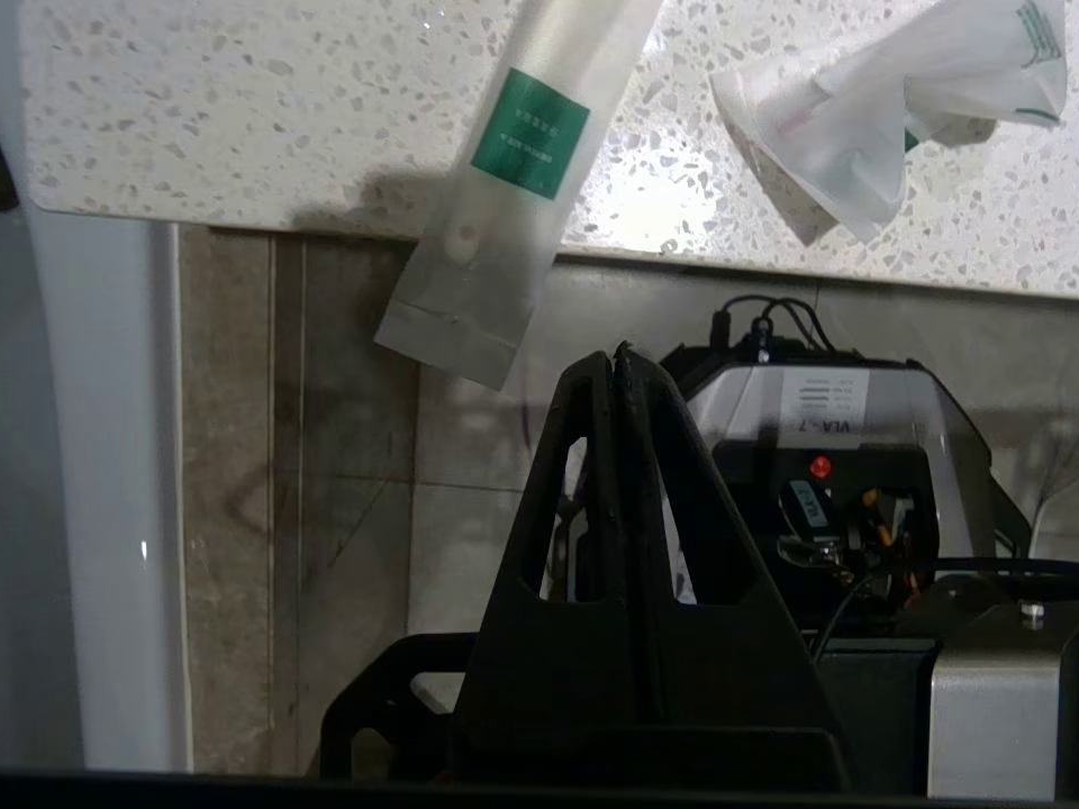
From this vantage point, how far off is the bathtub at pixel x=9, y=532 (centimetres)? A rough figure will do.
85
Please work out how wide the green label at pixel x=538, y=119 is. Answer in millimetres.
26
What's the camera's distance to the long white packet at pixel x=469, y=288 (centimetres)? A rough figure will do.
22
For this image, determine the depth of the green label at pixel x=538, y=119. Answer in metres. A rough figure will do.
0.21
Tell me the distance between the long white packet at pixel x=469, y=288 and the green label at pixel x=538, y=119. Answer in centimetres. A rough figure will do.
5
